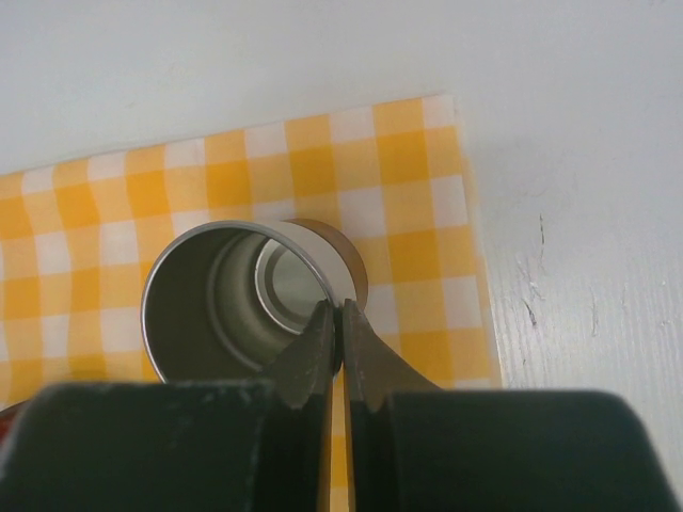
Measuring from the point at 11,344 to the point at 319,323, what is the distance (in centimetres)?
25.6

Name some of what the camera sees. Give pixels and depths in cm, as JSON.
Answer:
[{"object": "cup", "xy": [228, 304], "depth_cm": 19.6}]

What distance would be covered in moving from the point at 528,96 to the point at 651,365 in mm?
145

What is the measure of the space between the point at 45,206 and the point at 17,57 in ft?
0.349

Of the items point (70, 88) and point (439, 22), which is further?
point (70, 88)

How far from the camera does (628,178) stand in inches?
7.94

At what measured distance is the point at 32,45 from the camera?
0.273 m

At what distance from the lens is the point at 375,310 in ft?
0.722

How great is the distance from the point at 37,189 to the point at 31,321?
0.084 m

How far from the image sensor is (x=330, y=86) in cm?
23.2

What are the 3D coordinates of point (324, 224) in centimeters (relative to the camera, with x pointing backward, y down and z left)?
(-22.4, -2.0, 1.0)

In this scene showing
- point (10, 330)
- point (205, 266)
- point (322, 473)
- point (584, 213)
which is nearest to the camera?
point (322, 473)

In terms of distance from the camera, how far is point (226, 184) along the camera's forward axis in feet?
0.781

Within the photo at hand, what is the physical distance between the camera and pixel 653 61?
0.202 metres

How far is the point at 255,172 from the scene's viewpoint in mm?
235

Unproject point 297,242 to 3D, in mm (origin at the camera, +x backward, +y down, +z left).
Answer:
(-152, -7, 17)

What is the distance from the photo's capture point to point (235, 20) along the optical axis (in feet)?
0.805

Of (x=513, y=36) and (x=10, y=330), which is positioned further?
(x=10, y=330)
